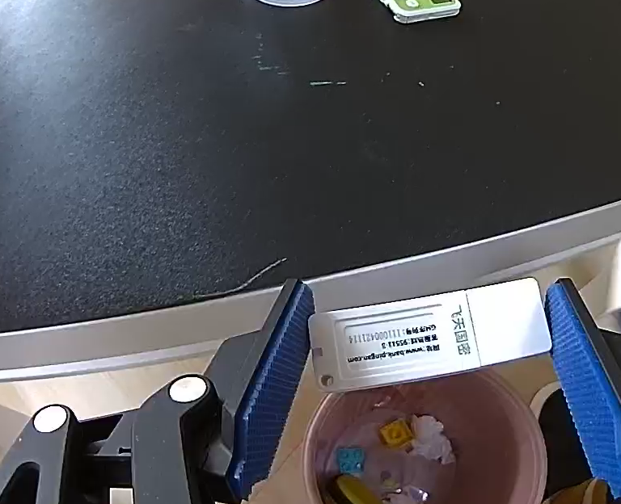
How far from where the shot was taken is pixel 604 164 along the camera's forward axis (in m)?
0.228

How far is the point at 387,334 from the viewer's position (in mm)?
115

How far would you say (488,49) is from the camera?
266 millimetres

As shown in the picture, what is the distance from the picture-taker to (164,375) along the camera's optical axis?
0.618 m

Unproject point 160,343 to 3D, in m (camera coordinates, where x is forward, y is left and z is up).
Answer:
(0.206, 0.066, -0.040)

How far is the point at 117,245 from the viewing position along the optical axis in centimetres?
20.2

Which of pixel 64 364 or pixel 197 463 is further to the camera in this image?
pixel 64 364

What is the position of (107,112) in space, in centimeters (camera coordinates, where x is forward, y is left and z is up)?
(23.3, 10.7, 6.5)

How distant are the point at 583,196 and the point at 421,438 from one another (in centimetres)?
43.3

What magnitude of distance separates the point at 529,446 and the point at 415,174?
12.23 inches

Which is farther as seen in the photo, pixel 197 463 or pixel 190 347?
pixel 190 347

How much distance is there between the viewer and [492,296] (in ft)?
0.368

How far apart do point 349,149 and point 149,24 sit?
5.88 inches

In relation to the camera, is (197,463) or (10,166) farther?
(10,166)

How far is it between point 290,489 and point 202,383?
1.787ft

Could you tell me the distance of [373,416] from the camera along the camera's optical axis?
585 mm

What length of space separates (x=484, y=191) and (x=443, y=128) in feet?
0.134

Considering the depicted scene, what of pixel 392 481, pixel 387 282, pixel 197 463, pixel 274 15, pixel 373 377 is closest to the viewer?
pixel 197 463

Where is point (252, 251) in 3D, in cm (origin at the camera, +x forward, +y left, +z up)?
(20.3, 2.4, 0.0)

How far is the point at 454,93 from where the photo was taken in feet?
0.810

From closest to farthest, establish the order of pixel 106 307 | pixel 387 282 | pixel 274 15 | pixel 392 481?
pixel 106 307, pixel 387 282, pixel 274 15, pixel 392 481

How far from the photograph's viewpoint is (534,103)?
246 millimetres

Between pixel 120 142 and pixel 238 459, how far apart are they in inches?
7.44
